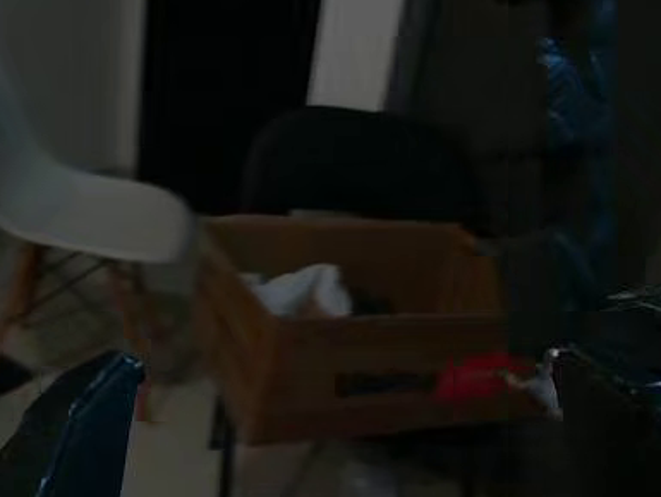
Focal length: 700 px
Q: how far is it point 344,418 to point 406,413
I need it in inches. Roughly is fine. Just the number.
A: 3
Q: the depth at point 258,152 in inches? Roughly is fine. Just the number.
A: 44
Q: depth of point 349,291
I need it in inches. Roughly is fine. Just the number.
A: 43
